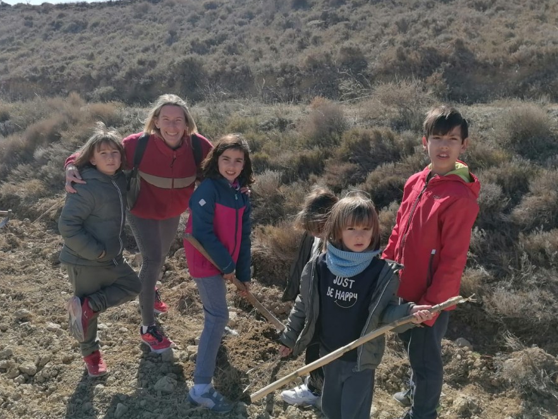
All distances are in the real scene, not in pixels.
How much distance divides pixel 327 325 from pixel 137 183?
75.5 inches

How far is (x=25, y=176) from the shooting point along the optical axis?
336 inches

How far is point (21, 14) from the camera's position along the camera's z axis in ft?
92.9

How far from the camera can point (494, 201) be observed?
5.33 metres

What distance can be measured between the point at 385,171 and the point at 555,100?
18.7ft

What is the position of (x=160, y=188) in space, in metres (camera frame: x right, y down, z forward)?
(-0.93, -0.16, 3.71)

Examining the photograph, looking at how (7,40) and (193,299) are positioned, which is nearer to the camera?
(193,299)

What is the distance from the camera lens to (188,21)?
2174 cm

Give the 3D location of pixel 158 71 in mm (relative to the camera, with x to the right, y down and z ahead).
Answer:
(-3979, -4549, 15495)

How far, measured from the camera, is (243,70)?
48.5ft

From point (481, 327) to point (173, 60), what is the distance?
14436 millimetres

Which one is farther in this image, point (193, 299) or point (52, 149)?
point (52, 149)

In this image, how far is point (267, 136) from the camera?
8.07 metres

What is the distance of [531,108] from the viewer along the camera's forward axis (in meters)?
6.60

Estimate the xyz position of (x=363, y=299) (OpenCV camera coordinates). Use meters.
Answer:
(0.45, 0.47, 2.52)

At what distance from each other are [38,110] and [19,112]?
596 mm

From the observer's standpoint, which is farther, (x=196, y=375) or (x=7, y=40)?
(x=7, y=40)

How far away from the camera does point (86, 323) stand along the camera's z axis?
337cm

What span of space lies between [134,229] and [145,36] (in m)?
19.2

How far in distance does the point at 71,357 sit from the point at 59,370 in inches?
6.1

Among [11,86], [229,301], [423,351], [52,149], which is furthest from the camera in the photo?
[11,86]

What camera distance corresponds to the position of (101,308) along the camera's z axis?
11.3 feet

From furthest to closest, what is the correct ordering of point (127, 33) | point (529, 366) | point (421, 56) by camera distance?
1. point (127, 33)
2. point (421, 56)
3. point (529, 366)
